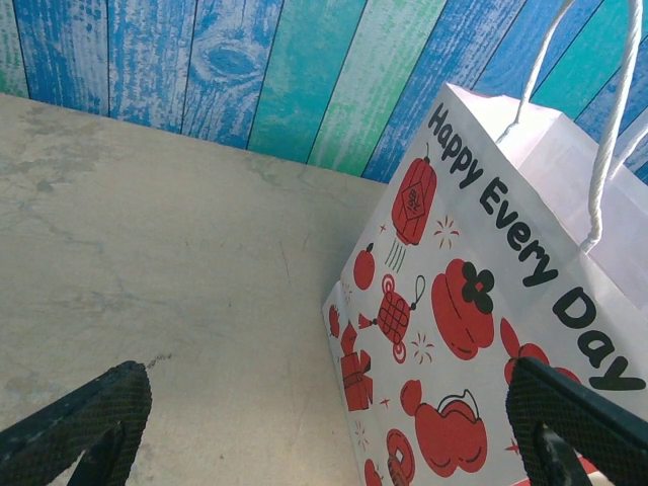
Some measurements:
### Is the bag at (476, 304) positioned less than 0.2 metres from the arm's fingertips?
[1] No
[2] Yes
2

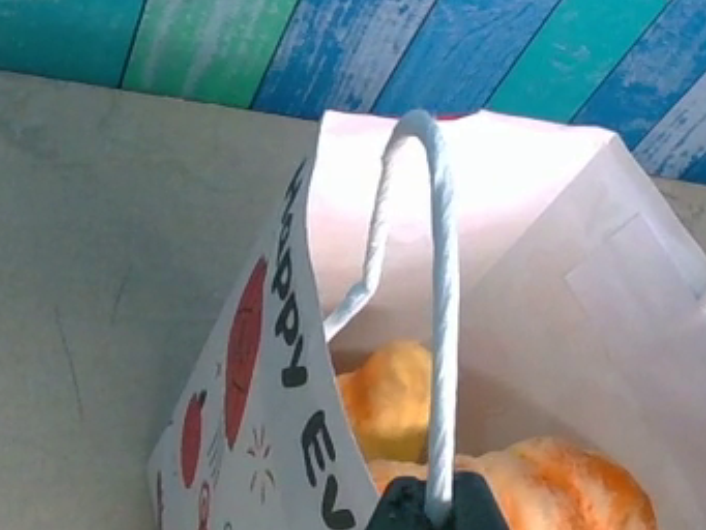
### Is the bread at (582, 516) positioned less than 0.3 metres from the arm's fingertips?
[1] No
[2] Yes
2

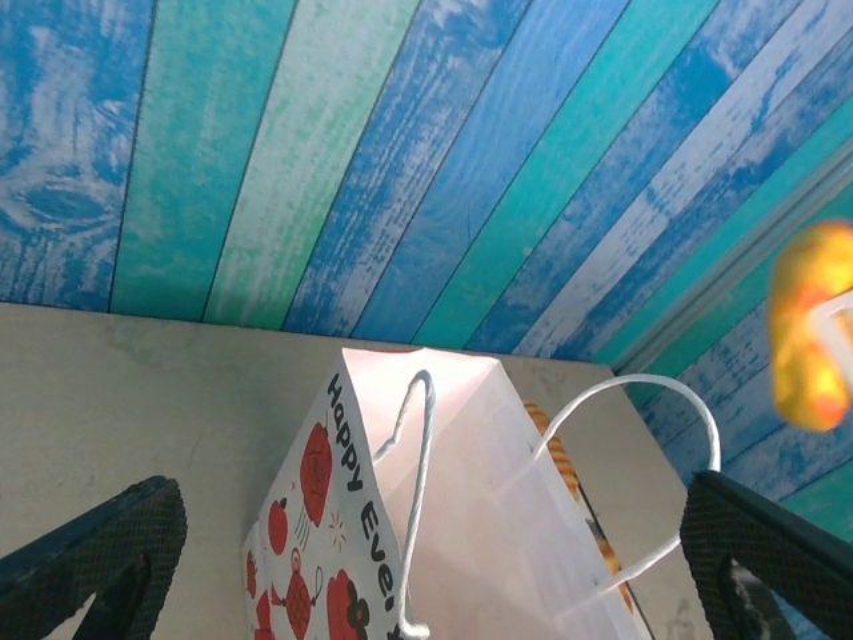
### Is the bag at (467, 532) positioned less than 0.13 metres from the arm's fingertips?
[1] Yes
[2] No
2

